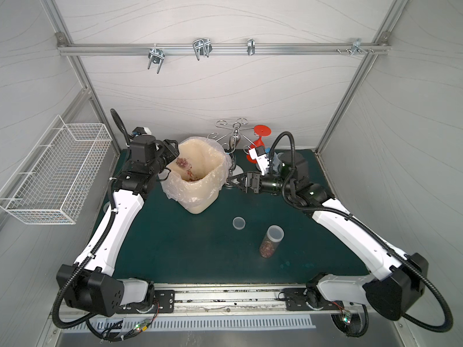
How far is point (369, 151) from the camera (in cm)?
88.2
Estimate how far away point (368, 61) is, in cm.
86.3
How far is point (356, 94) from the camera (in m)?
0.968
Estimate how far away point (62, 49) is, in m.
0.786
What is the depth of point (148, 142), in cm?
54.5
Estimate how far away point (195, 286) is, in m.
0.799
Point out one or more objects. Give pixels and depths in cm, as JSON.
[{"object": "clear plastic jar lid", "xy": [238, 223], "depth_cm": 94.7}, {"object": "jar with flowers right side", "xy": [275, 233], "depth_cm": 74.1}, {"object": "white wire basket", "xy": [53, 183], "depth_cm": 69.9}, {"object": "aluminium base rail", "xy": [282, 299], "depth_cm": 75.1}, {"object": "aluminium top rail", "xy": [197, 50], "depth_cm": 77.7}, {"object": "metal hook right end", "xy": [356, 44], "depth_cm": 78.0}]
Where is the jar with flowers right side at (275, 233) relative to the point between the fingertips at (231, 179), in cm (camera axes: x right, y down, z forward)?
15.6, 19.3, 4.2
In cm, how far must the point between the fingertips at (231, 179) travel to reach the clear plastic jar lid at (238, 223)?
32.8
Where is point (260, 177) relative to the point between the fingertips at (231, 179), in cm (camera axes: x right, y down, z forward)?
7.6, -0.9, -7.5
